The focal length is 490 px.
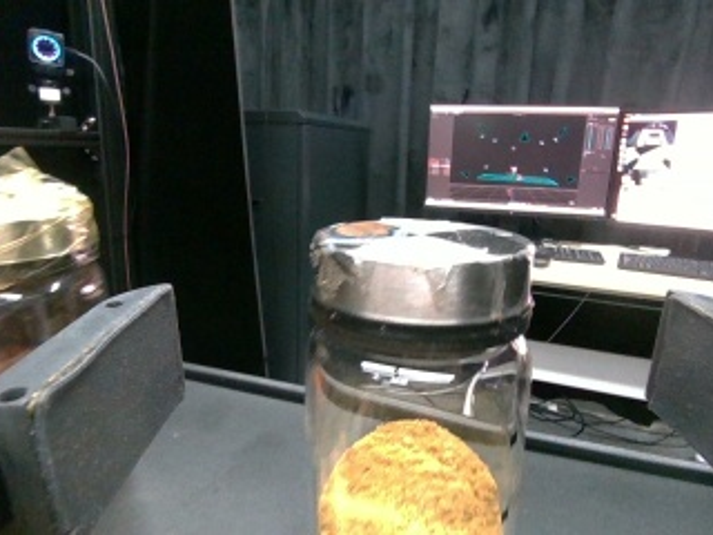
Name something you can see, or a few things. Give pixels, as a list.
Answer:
- brown-filled jar (415,391)

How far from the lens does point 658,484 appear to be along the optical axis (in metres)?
0.182

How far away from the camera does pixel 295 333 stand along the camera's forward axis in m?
1.623

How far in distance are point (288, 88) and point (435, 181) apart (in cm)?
89.1

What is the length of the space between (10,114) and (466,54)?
1518 millimetres

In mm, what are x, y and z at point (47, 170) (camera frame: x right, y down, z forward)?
(-786, -247, 1247)

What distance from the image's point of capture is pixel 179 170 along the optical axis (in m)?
1.357

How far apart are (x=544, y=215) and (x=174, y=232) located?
121.5 cm

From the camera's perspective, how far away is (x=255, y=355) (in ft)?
4.693

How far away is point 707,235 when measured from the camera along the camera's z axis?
1469 mm

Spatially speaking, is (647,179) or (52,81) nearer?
(52,81)

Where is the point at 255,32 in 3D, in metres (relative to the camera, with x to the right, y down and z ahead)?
(-0.461, -1.073, 2.218)

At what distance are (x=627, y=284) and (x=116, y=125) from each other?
143.7cm

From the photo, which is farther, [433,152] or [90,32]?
[433,152]

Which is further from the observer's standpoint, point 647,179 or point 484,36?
point 484,36

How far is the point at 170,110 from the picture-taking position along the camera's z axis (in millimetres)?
1322

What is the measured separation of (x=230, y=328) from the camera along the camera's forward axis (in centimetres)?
143.1

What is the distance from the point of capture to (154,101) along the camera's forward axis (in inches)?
52.35
